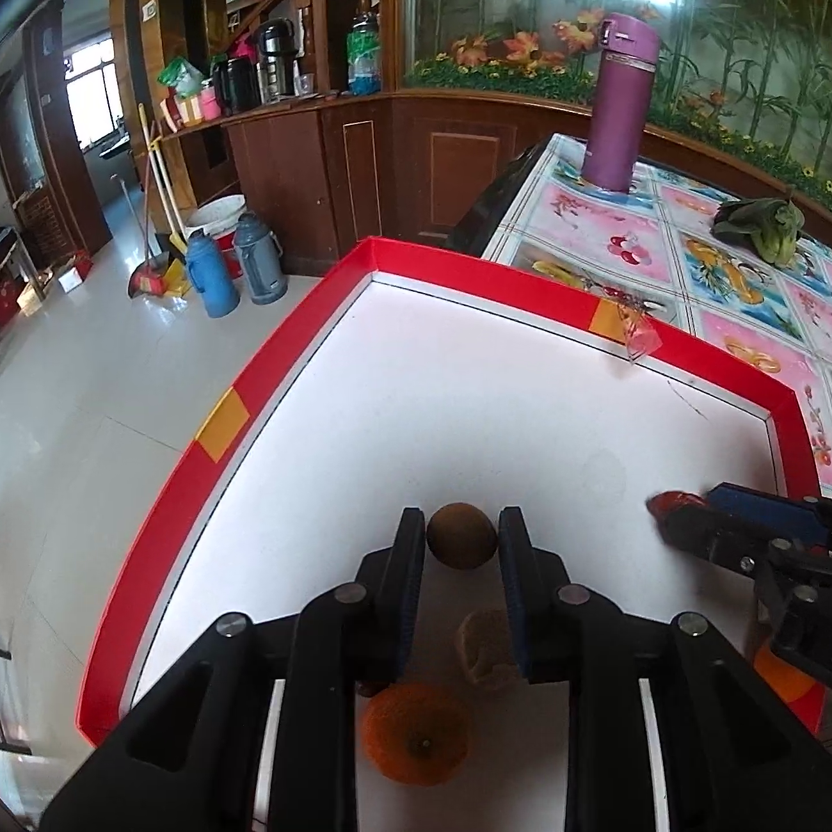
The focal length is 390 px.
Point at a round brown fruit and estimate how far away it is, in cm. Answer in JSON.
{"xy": [463, 543], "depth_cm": 11.8}
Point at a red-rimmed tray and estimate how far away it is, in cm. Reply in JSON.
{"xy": [220, 428], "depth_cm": 12.6}
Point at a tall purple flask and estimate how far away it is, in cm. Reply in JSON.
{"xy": [620, 102], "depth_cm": 28.9}
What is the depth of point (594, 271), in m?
0.26
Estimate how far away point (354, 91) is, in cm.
90.4
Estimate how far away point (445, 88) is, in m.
0.92
